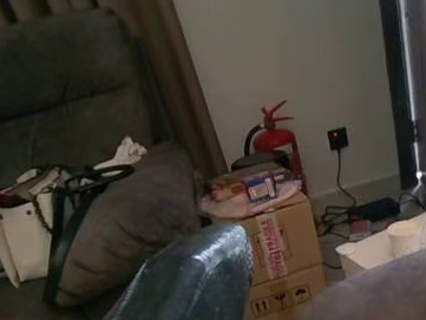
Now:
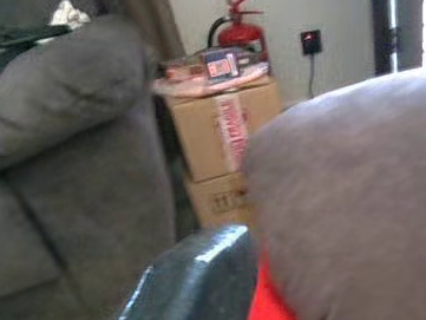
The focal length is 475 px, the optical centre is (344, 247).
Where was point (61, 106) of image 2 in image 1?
[131, 253]
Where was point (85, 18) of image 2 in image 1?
[143, 151]
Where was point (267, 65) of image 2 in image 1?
[300, 180]
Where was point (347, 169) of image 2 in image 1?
out of view
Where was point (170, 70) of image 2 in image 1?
[215, 190]
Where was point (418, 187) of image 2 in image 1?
out of view
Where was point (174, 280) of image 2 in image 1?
on the gripper
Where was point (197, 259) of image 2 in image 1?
on the gripper
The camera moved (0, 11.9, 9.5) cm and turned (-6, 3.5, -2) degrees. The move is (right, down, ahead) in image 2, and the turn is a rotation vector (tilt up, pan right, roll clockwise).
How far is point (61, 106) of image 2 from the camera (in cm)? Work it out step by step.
In image 1: (131, 253)
Lens distortion: small
With the camera's turn undone = (131, 253) rotated by (6, -3.5, 2) degrees = (95, 194)
Disparity in y = 194 − 106 = 88 px
Pixels from centre = 194 − 247 = -53 px
Depth = (focal length × move down − pixels from centre × move ahead) ÷ disparity = (475 × 11.9 − (-53) × 9.5) ÷ 88 = (5652.5 − (-503.5)) ÷ 88 = 6156 ÷ 88 = 70.0 cm
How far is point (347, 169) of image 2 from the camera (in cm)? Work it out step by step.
In image 1: out of view, so can't triangulate
Depth ≈ 31.1 cm
